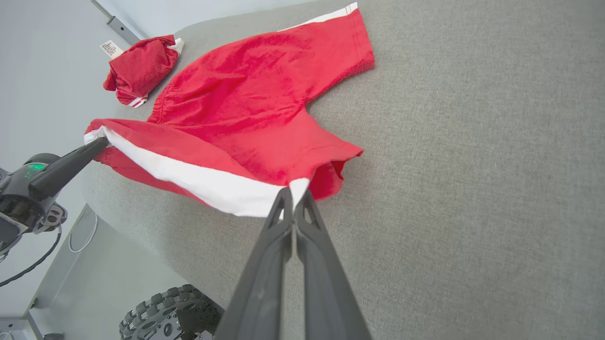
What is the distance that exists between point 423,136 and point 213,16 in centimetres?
76.0

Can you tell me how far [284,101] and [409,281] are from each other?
8.96 inches

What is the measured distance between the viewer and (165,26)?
0.832 metres

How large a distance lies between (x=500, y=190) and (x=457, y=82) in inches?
4.40

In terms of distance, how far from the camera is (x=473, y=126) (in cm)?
20.0

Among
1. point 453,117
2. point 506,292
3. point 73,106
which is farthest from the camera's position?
point 73,106

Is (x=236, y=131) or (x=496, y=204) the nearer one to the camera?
(x=496, y=204)

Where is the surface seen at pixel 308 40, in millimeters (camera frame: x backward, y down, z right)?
(-312, -173, 12)

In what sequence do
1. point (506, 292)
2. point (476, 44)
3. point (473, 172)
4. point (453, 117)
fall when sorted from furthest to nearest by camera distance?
1. point (476, 44)
2. point (453, 117)
3. point (473, 172)
4. point (506, 292)

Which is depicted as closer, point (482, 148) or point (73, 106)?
point (482, 148)

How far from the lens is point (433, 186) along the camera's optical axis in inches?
7.68

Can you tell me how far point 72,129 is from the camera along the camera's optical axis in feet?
2.703

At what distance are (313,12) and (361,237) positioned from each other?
1.183ft

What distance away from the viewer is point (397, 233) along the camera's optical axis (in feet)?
0.635

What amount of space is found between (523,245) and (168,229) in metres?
0.372

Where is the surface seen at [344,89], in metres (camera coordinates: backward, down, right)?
(-0.268, -0.091, 0.052)

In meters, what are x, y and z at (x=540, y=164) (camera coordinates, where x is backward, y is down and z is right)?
(-0.172, -0.003, 0.188)

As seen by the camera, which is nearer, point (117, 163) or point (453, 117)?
point (453, 117)

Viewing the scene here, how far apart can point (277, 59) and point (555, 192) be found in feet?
1.040

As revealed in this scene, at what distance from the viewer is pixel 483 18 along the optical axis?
0.247 metres

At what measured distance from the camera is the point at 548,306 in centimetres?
14.2

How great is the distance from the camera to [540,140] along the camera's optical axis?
17.7cm

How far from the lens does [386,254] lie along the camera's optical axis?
0.630 feet
